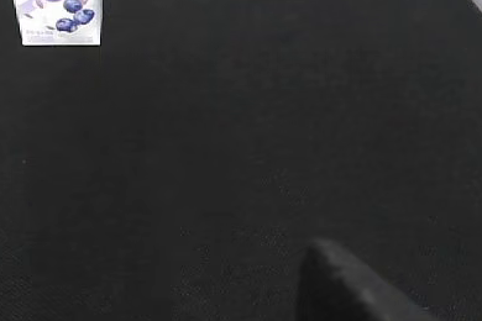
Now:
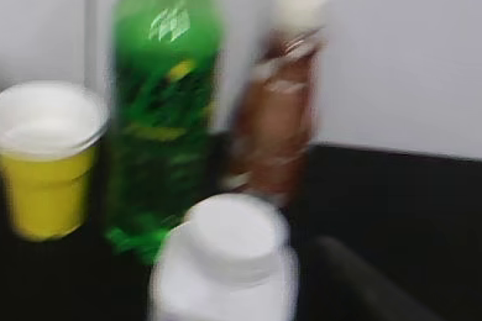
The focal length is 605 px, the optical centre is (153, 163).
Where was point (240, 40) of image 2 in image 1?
out of view
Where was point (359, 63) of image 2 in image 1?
out of view
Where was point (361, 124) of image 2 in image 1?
out of view
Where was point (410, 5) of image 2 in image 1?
out of view
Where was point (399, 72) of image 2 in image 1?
out of view
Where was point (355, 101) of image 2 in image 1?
out of view
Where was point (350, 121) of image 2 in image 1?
out of view
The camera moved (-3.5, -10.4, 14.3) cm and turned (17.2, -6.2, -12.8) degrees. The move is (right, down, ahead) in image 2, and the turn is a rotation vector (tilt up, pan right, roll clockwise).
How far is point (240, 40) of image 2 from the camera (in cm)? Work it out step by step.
Match in image 1: out of view, so can't triangulate
Depth by eye ≈ 51.0 cm
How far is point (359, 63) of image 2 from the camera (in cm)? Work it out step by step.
Match in image 1: out of view, so can't triangulate
Depth by eye ≈ 51.1 cm
